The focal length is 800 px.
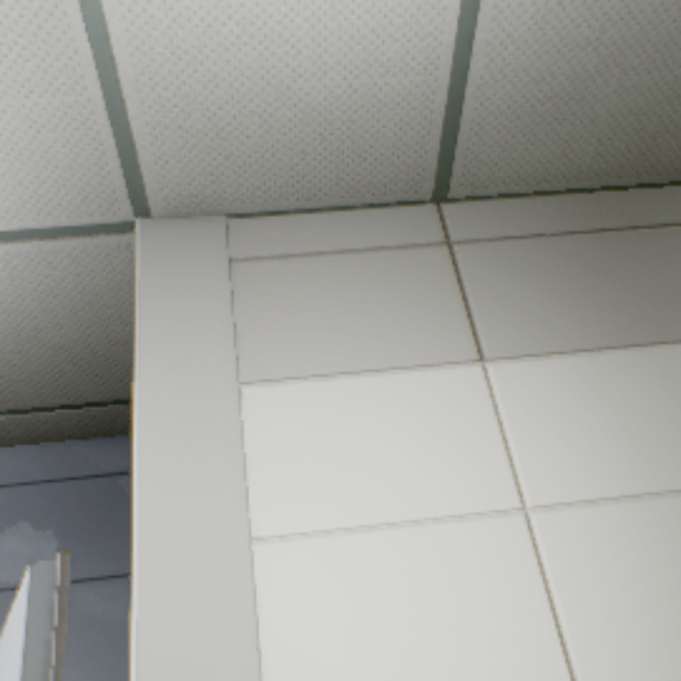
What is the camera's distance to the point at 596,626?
1.92 metres

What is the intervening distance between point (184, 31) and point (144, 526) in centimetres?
132

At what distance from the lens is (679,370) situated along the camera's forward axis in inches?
95.3

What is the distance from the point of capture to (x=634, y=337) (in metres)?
2.50

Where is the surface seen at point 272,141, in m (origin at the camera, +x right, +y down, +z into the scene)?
(-0.21, -0.60, 2.55)

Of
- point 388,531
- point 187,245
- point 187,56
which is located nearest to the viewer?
point 388,531

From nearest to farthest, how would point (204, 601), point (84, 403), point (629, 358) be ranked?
point (204, 601), point (629, 358), point (84, 403)

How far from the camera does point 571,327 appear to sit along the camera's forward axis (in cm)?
252

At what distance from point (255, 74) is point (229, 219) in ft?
1.84

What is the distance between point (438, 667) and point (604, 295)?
4.40ft

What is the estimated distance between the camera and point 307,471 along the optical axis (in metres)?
2.18

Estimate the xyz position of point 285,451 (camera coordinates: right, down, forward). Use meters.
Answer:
(-0.15, 0.32, 2.22)

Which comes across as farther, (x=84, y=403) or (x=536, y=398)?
(x=84, y=403)

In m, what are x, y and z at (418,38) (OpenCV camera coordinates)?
(0.22, -0.84, 2.35)

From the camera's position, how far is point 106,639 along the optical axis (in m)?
3.10

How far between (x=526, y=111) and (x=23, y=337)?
1990mm

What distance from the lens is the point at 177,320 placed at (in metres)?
2.46

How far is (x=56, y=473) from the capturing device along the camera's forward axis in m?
3.56

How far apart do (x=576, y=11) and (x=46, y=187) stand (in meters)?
1.66

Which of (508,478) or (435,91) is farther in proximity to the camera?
(435,91)

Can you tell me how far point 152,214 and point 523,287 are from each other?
1243 mm

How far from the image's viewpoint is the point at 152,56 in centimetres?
229

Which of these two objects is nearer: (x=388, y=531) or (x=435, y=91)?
(x=388, y=531)
